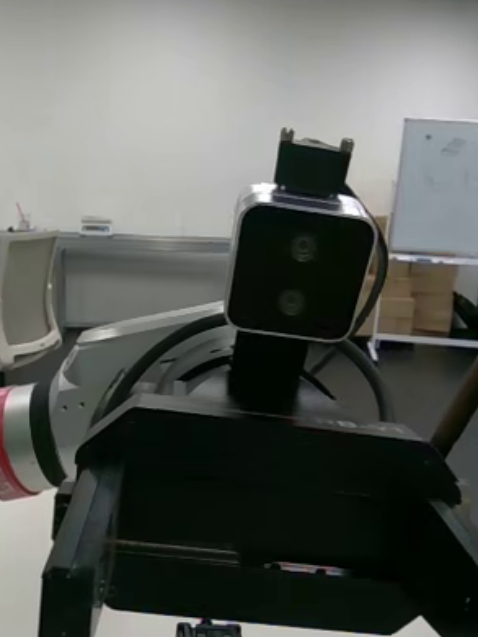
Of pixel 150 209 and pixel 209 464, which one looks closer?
pixel 209 464

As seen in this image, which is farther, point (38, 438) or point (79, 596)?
point (38, 438)

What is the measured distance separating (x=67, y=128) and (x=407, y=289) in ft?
8.792

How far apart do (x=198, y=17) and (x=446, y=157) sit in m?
1.968

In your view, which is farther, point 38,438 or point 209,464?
point 38,438

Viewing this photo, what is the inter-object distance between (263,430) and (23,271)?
294.2 centimetres

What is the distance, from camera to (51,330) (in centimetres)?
327.1

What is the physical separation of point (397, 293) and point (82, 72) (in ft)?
8.862

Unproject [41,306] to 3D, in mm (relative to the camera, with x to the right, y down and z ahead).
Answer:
(-964, -55, 3142)

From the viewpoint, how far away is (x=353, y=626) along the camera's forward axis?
0.631 ft

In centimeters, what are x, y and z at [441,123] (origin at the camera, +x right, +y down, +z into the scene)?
(134.3, -128.2, 446.0)

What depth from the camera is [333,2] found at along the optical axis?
490.6 cm

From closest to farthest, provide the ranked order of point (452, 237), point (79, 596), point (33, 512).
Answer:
point (79, 596) < point (33, 512) < point (452, 237)

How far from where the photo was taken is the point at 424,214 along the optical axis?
4.553 m

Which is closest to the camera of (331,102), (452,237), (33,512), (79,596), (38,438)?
(79,596)

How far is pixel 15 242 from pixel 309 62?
293.0 centimetres

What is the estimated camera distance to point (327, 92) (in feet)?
16.116

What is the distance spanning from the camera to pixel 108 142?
4658 millimetres

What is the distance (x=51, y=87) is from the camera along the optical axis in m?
4.546

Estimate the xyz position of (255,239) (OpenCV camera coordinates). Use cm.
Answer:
(0.5, -2.3, 19.5)

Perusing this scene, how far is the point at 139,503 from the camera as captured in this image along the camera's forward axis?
188 mm

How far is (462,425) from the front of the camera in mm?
1114

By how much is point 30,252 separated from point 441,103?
353.2 centimetres
